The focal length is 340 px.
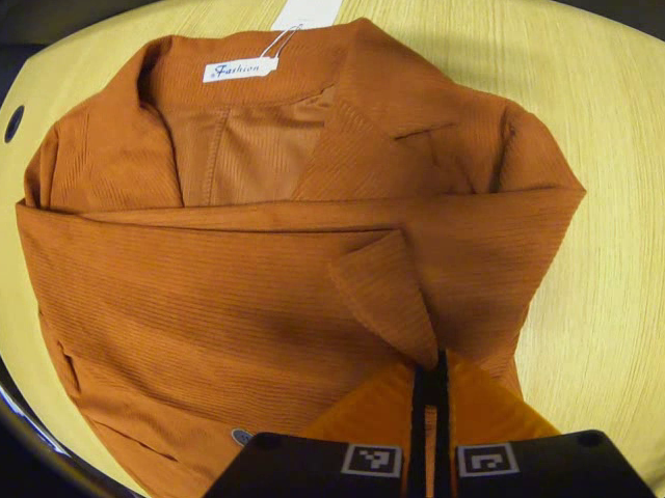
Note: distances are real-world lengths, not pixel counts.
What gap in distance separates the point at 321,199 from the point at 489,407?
134 millimetres

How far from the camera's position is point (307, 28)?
19.4 cm

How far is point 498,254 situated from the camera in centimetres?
14.0

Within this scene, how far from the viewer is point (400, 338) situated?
5.58 inches

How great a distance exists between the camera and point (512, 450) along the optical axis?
0.059 metres

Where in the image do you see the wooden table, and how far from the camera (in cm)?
[658, 255], 14.8 cm

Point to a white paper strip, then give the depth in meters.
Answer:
[312, 1], 0.195 meters

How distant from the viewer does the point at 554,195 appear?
133 mm

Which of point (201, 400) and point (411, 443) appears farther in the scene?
point (201, 400)

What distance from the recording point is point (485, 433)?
7.6cm

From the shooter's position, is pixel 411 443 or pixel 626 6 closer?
pixel 411 443

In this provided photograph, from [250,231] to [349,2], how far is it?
204mm

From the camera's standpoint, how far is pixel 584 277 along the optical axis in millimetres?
162

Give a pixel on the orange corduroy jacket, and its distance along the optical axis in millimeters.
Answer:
(221, 276), 178 millimeters

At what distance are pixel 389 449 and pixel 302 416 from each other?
4.30 inches

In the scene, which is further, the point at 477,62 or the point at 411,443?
the point at 477,62

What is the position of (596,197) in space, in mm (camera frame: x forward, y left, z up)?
(159, -165, 35)

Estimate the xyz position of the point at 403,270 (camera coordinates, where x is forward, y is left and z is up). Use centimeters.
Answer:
(14.9, -3.2, -1.1)

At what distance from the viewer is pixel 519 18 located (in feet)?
0.539

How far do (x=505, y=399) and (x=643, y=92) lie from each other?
27.4cm
